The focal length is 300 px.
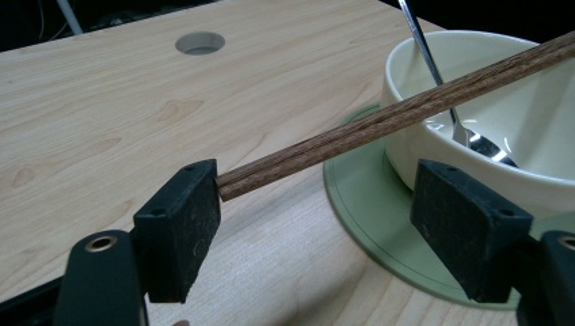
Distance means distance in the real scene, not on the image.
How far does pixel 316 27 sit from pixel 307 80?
108 mm

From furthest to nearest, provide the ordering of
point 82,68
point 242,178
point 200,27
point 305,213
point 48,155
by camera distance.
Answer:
point 200,27, point 82,68, point 48,155, point 305,213, point 242,178

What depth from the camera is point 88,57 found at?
0.277 m

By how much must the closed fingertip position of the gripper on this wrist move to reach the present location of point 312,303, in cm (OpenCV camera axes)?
(0.2, 6.0, 2.7)

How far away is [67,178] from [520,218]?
22.4 cm

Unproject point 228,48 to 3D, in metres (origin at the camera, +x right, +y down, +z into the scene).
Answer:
(-0.060, -0.116, 0.296)

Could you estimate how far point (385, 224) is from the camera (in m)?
0.165

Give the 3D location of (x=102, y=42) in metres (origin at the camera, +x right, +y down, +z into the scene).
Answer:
(-0.187, -0.122, 0.295)

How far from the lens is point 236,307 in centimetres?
13.8

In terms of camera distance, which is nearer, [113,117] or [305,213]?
[305,213]

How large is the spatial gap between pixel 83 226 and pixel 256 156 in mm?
108

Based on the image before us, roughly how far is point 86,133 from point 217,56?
0.136 m

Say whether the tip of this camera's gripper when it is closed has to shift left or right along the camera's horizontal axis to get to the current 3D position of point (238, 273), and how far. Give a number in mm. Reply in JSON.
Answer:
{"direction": "left", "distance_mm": 35}

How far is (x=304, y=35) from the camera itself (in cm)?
32.0

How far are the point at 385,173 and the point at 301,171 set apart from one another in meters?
0.054

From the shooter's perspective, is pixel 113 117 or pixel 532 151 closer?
pixel 532 151

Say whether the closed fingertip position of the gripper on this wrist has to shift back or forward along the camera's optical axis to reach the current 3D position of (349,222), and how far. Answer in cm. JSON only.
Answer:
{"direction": "forward", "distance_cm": 5.2}

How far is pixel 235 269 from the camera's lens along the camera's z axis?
0.150m

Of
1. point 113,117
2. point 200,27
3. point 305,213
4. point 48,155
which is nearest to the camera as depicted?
point 305,213

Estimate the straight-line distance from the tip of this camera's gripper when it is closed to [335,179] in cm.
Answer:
7.3

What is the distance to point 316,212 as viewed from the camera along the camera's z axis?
174 millimetres

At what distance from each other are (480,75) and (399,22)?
0.251 metres

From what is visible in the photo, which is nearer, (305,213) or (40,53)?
(305,213)

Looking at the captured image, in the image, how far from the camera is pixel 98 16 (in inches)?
63.72

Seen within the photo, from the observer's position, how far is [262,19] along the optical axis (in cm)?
34.3

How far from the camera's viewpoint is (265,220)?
6.66 inches

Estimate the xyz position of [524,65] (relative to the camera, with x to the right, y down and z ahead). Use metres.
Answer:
(0.120, -0.050, 0.149)
